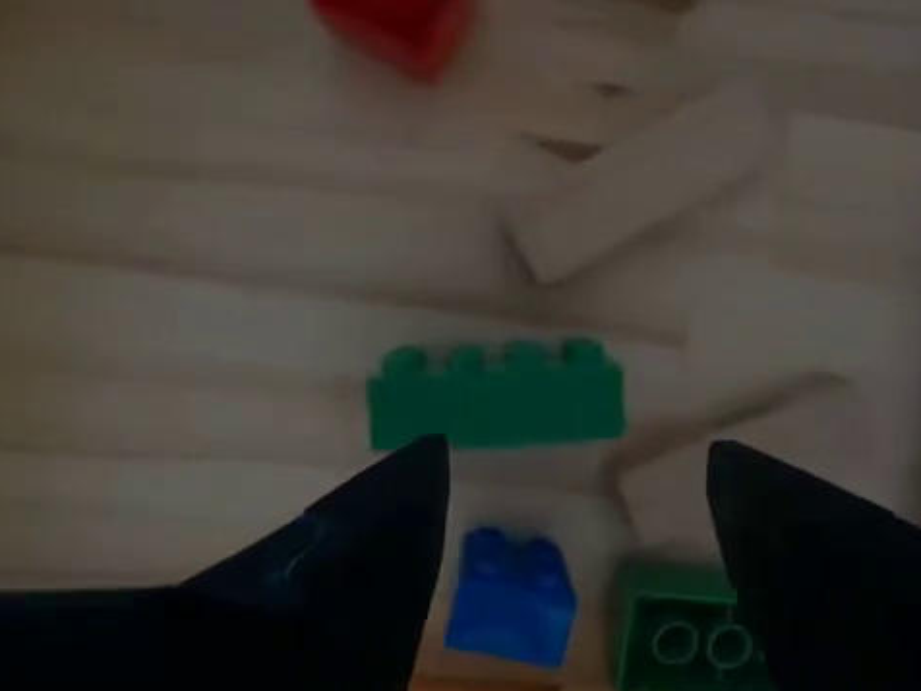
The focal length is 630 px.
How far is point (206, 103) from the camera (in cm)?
17.5
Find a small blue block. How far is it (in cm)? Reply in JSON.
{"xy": [505, 593], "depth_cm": 16.4}
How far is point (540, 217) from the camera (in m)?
0.173
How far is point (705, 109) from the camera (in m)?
0.175
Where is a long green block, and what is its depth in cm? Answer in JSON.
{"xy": [496, 395], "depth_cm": 15.8}
